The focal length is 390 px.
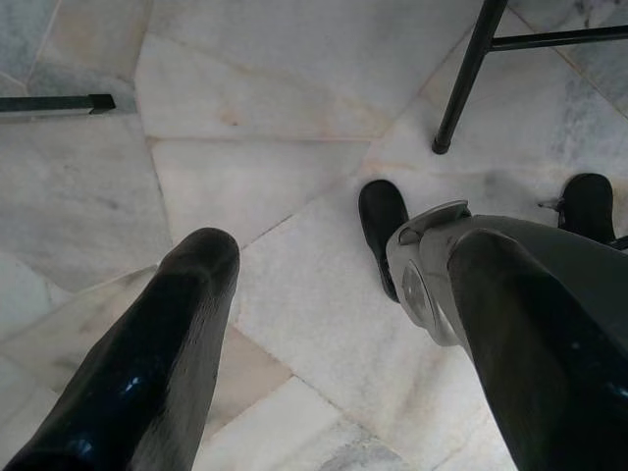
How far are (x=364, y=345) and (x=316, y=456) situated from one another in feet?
0.697

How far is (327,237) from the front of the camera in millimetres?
610

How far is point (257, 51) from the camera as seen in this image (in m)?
0.577

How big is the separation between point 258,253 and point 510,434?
55.5 centimetres

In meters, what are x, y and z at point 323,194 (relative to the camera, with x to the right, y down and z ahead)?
(0.008, -0.065, 0.602)

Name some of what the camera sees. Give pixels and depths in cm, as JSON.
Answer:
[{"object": "chair leg", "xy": [462, 87], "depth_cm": 46.1}, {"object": "marble floor", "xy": [246, 177], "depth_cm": 60.1}]

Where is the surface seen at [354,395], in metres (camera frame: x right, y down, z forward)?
(0.059, 0.255, 0.640)

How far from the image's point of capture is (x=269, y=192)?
1.981 ft

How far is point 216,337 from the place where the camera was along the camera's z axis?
0.285 feet

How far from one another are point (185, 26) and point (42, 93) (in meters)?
0.242

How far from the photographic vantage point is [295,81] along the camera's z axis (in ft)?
1.907

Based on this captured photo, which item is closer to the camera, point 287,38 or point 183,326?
point 183,326

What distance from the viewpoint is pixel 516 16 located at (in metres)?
0.556

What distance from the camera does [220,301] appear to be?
8.5 centimetres

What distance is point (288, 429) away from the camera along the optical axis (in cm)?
65.3

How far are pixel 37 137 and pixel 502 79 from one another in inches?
27.62

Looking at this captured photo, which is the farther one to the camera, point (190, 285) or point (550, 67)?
point (550, 67)
